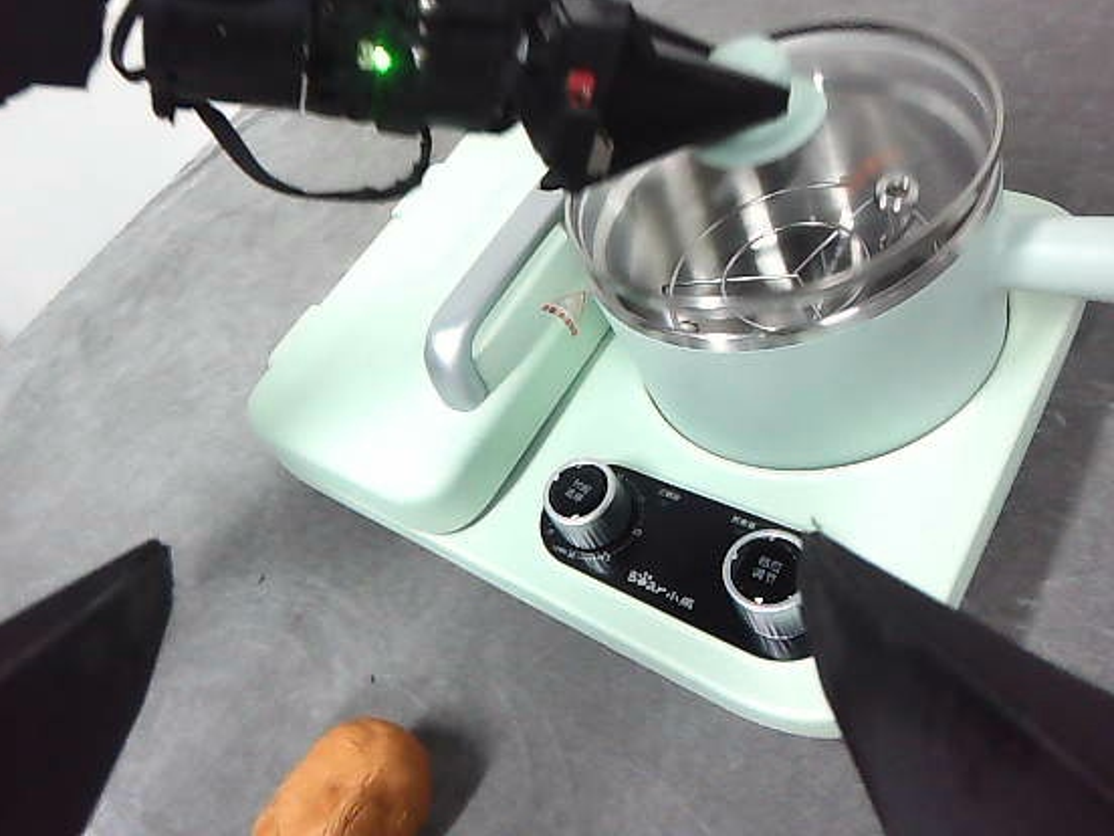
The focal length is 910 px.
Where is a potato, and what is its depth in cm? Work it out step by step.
Location: (350, 780)
Edge pixels: (287, 776), (430, 776)
Apparent size = 430 − 287 = 143 px
Physical size ≈ 6.0 cm
Depth = focal length × physical size / apparent size = 910 × 6.0 / 143 = 38.2 cm
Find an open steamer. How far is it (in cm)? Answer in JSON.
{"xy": [832, 374], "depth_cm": 31.7}
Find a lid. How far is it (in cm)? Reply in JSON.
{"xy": [901, 87], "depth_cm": 34.9}
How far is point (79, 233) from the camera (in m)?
1.492
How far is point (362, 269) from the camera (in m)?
0.529
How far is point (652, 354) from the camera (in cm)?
35.1
